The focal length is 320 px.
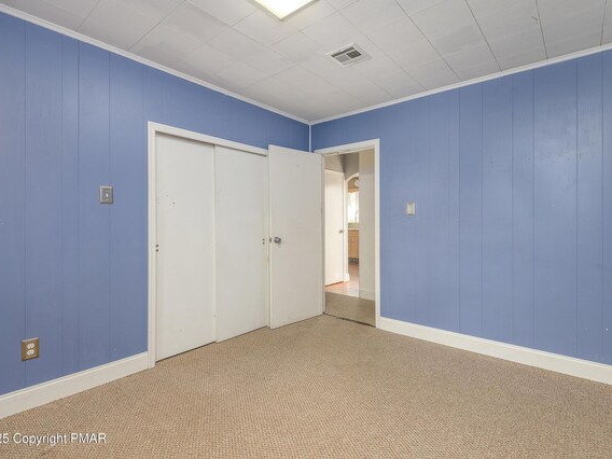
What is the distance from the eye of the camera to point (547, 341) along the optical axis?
2.57 metres

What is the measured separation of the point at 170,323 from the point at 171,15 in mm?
2356

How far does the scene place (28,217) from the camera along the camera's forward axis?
2120 millimetres

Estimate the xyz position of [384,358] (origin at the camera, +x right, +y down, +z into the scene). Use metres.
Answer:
(0.70, 1.14, 2.82)

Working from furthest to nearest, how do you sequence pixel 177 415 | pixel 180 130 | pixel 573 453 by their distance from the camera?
pixel 180 130 > pixel 177 415 > pixel 573 453

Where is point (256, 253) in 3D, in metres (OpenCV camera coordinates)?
(-0.54, 0.27, 3.59)

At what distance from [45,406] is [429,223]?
3372 millimetres

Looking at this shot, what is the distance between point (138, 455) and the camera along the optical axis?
1669 mm

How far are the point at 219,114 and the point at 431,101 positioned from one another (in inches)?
83.8

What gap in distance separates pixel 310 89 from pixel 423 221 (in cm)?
176

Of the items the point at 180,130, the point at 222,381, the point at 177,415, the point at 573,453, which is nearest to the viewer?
the point at 573,453

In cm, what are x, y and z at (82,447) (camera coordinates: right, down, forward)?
(-119, 116, 174)

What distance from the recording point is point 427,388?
229 centimetres

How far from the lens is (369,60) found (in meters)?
2.58

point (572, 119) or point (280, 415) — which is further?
point (572, 119)

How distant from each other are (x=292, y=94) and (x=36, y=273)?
2.61m

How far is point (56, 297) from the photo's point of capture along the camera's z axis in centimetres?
223

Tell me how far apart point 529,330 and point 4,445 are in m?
3.63

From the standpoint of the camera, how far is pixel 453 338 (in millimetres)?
3064

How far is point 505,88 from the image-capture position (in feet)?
9.04

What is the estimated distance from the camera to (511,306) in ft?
9.04

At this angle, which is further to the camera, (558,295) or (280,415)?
(558,295)

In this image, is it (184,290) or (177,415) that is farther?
(184,290)
